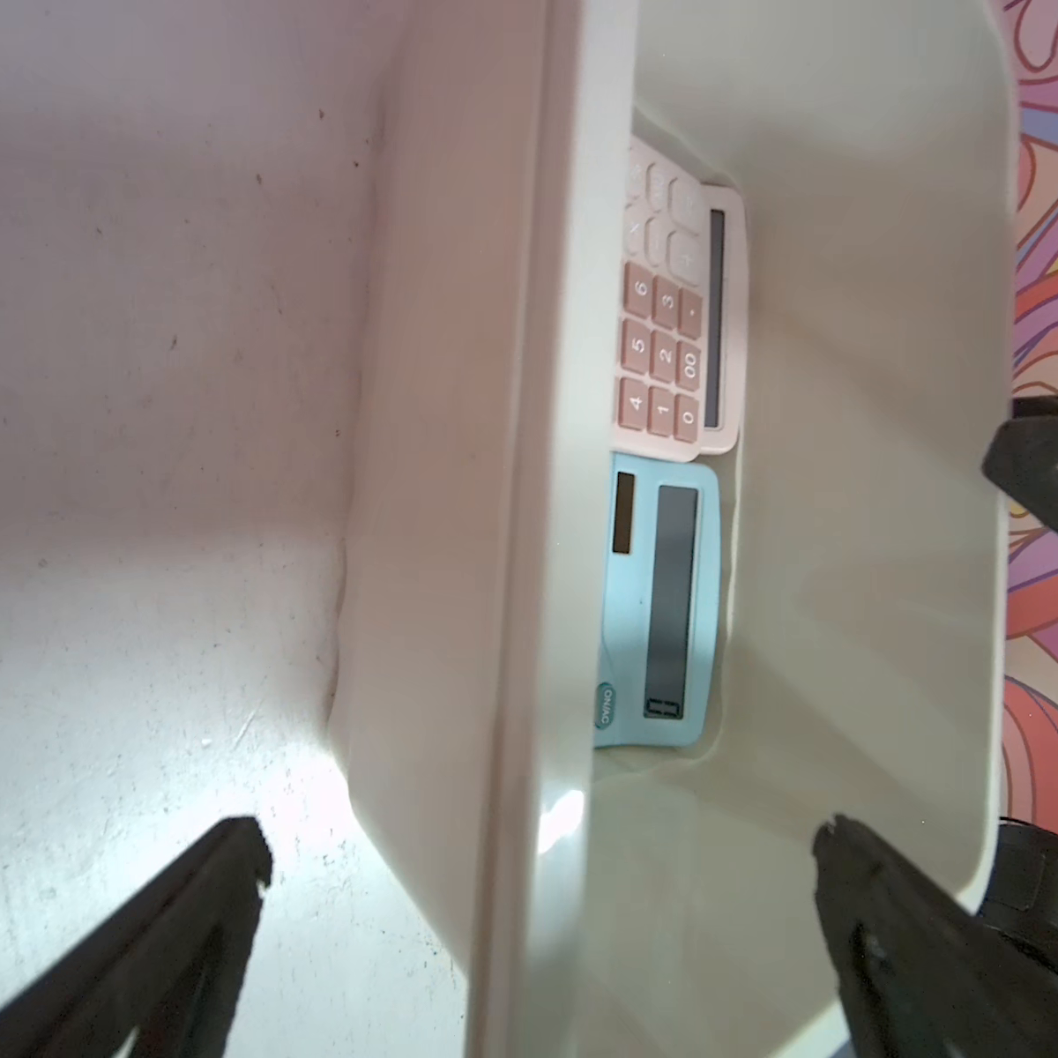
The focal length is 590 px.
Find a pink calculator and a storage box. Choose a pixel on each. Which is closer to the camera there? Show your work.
Pink calculator: pixel (681, 350), depth: about 25.1 cm
Storage box: pixel (845, 100), depth: about 22.7 cm
Depths: 22.7 < 25.1
Closer: storage box
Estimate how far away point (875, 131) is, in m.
0.23
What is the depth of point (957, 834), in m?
0.21
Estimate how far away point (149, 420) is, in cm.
17.2
